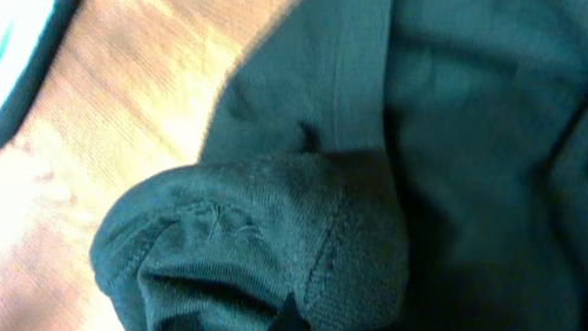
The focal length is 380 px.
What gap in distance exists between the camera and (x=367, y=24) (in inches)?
6.83

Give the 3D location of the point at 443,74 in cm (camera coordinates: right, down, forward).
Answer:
(6.9, -4.2, 17.1)

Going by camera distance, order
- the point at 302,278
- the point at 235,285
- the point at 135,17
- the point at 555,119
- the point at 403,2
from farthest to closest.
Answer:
the point at 135,17, the point at 403,2, the point at 555,119, the point at 235,285, the point at 302,278

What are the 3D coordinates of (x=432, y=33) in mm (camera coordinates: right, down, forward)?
(63, -60, 169)

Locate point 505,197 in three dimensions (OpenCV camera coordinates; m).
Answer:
(0.090, 0.014, 0.156)

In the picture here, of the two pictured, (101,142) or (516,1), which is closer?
(516,1)

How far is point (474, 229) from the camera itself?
0.523 ft

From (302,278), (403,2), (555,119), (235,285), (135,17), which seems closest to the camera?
(302,278)

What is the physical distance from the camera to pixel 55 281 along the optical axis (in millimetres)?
308

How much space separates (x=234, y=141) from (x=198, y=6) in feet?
0.322

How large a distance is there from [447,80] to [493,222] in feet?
0.218

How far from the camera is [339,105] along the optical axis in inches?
7.10

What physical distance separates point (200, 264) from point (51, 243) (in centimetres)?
24.0

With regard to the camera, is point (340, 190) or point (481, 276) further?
point (481, 276)

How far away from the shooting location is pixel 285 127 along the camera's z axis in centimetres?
18.8

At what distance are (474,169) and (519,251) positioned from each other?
0.039 metres

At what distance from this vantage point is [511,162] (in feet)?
0.513

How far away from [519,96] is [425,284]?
3.58 inches

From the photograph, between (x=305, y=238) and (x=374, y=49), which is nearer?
(x=305, y=238)

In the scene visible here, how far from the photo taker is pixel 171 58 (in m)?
0.246

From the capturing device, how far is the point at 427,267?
0.164 m

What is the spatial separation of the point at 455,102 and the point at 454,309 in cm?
9.1

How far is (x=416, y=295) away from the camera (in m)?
0.164
